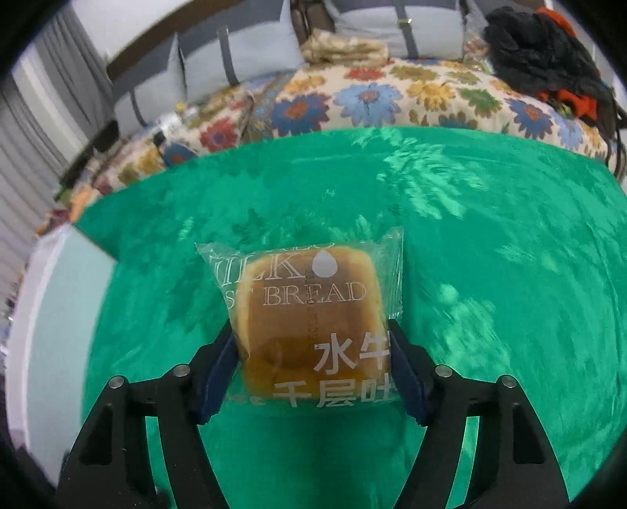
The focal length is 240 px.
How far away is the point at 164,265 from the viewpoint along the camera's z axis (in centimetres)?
23.8

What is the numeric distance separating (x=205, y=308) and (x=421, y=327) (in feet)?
0.572

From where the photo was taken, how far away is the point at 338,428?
0.415 ft

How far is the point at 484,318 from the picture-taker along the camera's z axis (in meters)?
0.136

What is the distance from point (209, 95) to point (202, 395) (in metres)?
1.125

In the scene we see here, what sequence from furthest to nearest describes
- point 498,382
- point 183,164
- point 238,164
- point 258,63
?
point 258,63, point 183,164, point 238,164, point 498,382

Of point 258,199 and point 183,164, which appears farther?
point 183,164

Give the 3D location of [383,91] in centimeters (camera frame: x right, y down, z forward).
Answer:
(18.2, -41.9, 48.0)

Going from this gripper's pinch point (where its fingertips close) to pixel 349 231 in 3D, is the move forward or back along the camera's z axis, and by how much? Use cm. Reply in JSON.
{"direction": "forward", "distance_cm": 6.9}

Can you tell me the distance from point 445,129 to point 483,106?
358mm

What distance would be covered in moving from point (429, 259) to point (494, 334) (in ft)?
0.251

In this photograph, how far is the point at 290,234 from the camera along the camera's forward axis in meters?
0.212

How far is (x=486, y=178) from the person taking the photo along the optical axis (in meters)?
0.192

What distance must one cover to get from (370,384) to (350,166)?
0.212 m

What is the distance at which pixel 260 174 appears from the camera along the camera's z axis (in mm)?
270

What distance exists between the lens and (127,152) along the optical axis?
81.5cm

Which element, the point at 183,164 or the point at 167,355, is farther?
the point at 183,164

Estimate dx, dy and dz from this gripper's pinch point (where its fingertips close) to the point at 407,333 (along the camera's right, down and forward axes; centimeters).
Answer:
(6.3, 1.2, 1.7)

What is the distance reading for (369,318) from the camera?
94 mm

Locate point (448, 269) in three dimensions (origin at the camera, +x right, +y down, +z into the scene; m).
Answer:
(0.103, 0.008, 0.160)

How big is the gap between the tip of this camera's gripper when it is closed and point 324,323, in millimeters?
38

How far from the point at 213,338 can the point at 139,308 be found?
118 millimetres

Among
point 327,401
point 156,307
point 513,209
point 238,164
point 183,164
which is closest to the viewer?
point 327,401

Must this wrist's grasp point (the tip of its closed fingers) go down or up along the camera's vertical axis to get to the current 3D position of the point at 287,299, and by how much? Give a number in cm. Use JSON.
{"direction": "up", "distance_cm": 2.0}

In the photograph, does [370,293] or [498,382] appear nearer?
[498,382]

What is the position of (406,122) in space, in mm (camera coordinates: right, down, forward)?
(226, -322, 471)

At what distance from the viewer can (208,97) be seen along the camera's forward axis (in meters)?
0.797
